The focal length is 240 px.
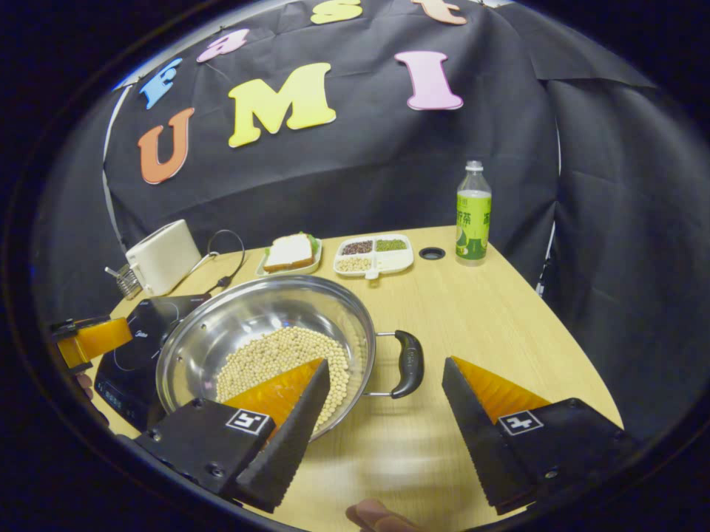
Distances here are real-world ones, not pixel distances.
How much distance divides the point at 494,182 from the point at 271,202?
0.718 metres

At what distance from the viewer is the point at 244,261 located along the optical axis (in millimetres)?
597

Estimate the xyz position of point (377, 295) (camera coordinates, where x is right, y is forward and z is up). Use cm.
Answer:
(3.7, 39.0, -5.5)

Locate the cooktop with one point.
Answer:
[132,355]

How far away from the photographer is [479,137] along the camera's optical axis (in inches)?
22.27

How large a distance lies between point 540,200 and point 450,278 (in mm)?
602

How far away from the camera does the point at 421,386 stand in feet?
0.720

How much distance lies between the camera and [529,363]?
0.200m

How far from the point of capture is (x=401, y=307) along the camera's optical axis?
1.152 feet

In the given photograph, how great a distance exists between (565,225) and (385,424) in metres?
0.874

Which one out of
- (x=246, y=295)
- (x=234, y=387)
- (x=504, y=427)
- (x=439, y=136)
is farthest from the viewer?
(x=439, y=136)

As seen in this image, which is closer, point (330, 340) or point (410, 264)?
point (330, 340)

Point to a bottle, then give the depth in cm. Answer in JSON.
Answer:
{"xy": [473, 214], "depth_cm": 37.0}

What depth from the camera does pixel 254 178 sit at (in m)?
0.669

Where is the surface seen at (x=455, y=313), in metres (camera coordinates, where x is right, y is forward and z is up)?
(0.144, 0.314, -0.078)

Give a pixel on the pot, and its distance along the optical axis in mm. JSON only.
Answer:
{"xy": [257, 310], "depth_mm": 328}

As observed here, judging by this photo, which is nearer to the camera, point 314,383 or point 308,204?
point 314,383

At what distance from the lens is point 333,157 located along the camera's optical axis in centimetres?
64.4

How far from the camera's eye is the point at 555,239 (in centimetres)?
66.4

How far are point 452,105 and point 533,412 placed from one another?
2.620ft
